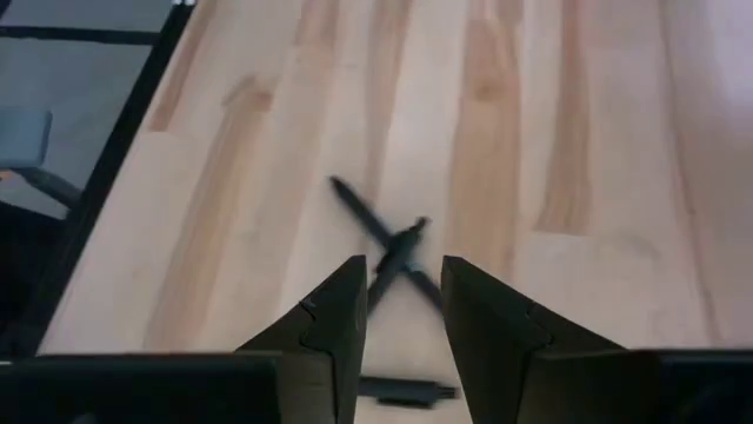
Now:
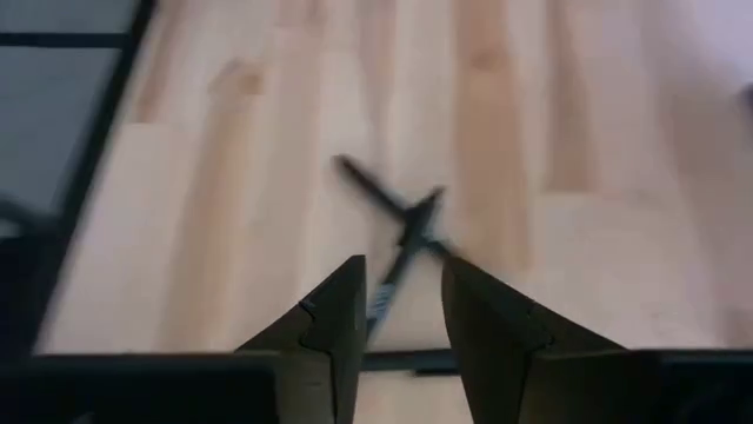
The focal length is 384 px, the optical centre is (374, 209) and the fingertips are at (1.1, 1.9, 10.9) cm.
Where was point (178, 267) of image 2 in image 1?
[174, 273]
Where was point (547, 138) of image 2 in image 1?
[544, 175]
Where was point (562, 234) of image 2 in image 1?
[547, 276]
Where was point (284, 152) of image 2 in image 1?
[283, 169]
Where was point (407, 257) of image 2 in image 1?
[383, 285]
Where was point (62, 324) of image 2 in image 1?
[64, 322]
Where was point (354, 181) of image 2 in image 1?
[345, 203]
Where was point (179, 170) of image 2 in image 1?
[186, 178]
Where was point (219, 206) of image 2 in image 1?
[218, 216]
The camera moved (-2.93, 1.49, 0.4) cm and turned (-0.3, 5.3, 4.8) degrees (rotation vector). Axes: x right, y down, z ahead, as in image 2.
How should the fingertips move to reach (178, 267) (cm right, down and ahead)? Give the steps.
Same point in image 1: (174, 273)
Lens distortion: small
With the camera's turn undone = (174, 273) rotated by (0.3, -5.3, -4.8) degrees = (133, 293)
Parallax in x = 133 - 178 = -45 px
Pixels from centre = 133 - 374 = -241 px
Depth = (focal length * move right - pixels from centre * move ahead) / parallax = (384 * (-2.93) - (-241) * 0.4) / (-45) = (-1125.12 - (-96.4)) / (-45) = -1028.72 / (-45) = 22.9 cm
Right of the camera = (x - centre x) * depth / focal length = (178 - 374) * 22.9 / 384 = -11.7 cm
Down from the camera = (y - centre y) * depth / focal length = (267 - 209) * 22.9 / 384 = 3.5 cm
From the fingertips = (right, down, depth) - fingertips = (-11.7, 3.5, 22.9) - (1.1, 1.9, 10.9) = (-12.8, 1.6, 12.0) cm
Is that point where the fingertips would close? no
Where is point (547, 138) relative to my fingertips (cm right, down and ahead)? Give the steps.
Same point in image 1: (544, 175)
Lens distortion: small
With the camera's turn undone = (544, 175) rotated by (0.3, -5.3, -4.8) degrees = (500, 162)
Parallax in x = 500 - 547 = -47 px
Pixels from centre = 500 - 374 = 126 px
Depth = (focal length * move right - pixels from centre * move ahead) / parallax = (384 * (-2.93) - 126 * 0.4) / (-47) = (-1125.12 - 50.4) / (-47) = -1175.52 / (-47) = 25.0 cm
Right of the camera = (x - centre x) * depth / focal length = (547 - 374) * 25.0 / 384 = 11.3 cm
Down from the camera = (y - centre y) * depth / focal length = (138 - 209) * 25.0 / 384 = -4.6 cm
From the fingertips = (right, down, depth) - fingertips = (11.3, -4.6, 25.0) - (1.1, 1.9, 10.9) = (10.2, -6.5, 14.1) cm
Is that point where the fingertips would close? no
